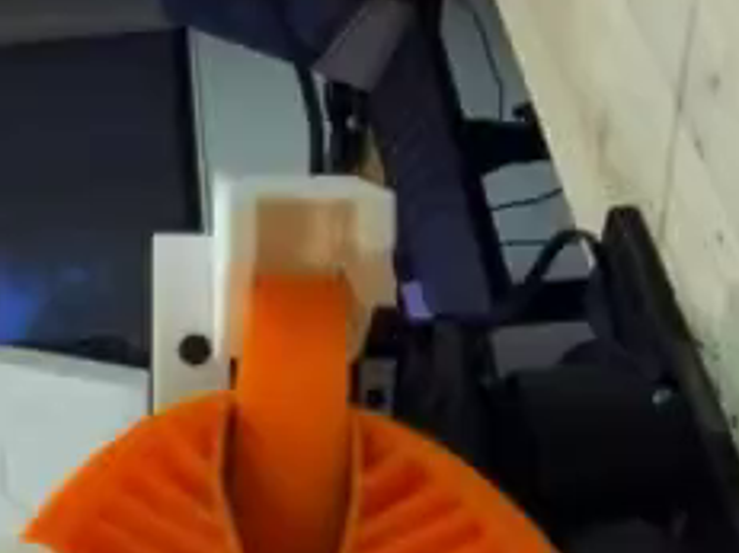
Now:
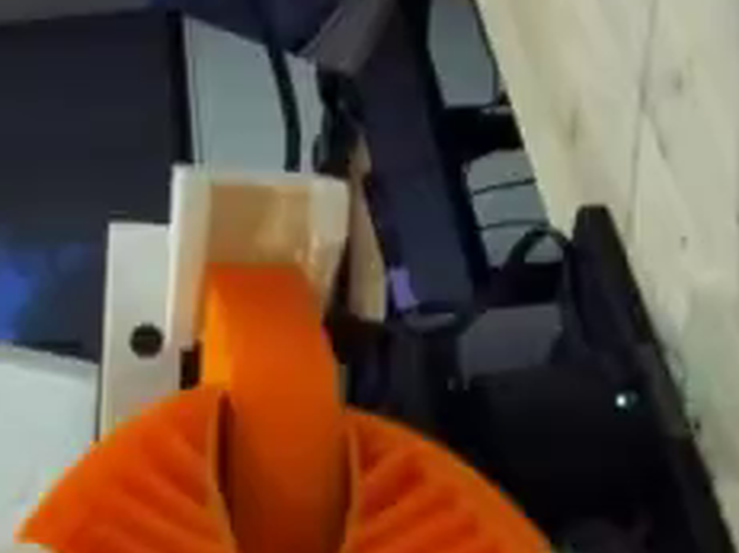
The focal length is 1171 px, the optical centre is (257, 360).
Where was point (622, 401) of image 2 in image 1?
[657, 397]
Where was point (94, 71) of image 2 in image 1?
[101, 93]
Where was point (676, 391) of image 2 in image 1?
[712, 387]
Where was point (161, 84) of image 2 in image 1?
[168, 106]
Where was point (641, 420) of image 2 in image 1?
[678, 416]
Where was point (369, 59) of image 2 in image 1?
[385, 70]
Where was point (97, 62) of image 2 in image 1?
[104, 84]
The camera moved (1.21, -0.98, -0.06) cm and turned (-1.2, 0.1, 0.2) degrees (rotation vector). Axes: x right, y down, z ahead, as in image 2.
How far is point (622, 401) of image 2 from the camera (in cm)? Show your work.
In image 1: (657, 397)
Lens distortion: small
Without the rotation = (657, 397) rotated by (1.2, -0.1, -0.2) degrees = (655, 371)
Parallax in x = 655 − 622 = 33 px
Pixels from centre = 655 − 257 = 398 px
Depth = (focal length × move right − pixels from centre × move ahead) / parallax = (1171 × 1.21 − 398 × (-0.06)) / 33 = (1416.91 − (-23.88)) / 33 = 1440.79 / 33 = 43.7 cm
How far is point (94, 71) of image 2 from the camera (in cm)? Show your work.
In image 1: (101, 93)
Lens distortion: small
Without the rotation = (101, 93) rotated by (1.2, -0.1, -0.2) degrees = (97, 68)
Parallax in x = 97 − 94 = 3 px, too small to triangulate
Estimated depth ≈ 349.9 cm
